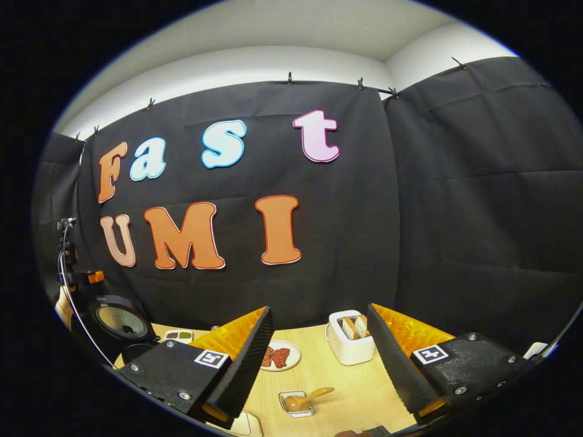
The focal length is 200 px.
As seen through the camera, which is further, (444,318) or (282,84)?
(282,84)

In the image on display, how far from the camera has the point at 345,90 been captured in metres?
0.725

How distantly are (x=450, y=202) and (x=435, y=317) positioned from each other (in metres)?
0.553

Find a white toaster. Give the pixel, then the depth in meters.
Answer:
(351, 337), 0.434 meters

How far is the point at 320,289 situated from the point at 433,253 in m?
0.510

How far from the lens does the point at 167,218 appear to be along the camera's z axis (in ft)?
2.231

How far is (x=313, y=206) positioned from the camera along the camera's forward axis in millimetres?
745

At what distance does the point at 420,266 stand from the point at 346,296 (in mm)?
366

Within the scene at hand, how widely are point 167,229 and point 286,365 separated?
0.732 meters

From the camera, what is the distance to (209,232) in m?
0.706

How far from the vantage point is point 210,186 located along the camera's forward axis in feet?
2.277

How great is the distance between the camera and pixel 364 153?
75.3 centimetres

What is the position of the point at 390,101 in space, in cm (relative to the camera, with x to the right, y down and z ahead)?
(51.2, -74.2, 77.8)

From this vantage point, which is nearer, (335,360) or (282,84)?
(335,360)

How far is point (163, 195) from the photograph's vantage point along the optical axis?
67.5 cm

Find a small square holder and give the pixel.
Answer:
[293,404]

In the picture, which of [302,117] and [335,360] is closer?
[335,360]

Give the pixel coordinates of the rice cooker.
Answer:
(121,321)

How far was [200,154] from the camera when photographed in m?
0.680

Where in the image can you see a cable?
(76, 312)

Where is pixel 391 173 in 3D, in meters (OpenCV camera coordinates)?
(0.444, -0.233, 0.769)
